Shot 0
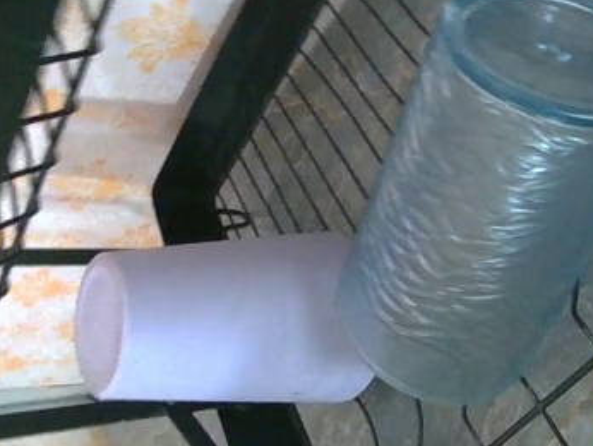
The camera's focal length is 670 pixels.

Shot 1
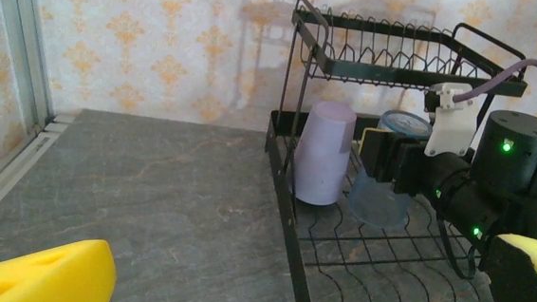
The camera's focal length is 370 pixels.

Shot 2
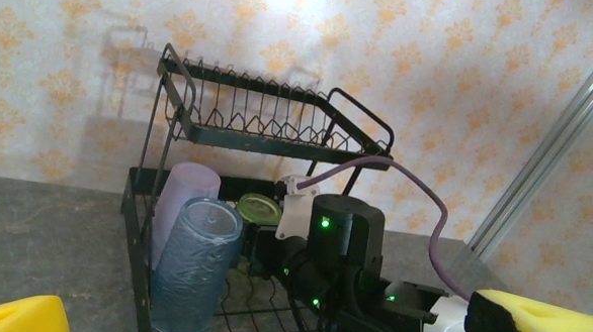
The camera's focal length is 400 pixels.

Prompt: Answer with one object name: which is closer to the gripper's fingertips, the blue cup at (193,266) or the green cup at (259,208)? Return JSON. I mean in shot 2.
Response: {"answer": "blue cup"}

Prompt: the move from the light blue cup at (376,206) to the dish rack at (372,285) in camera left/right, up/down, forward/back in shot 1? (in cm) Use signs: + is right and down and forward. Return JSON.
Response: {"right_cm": -1.5, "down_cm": 7.9, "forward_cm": -5.5}

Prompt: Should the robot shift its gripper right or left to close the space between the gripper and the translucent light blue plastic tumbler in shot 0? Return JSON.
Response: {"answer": "right"}

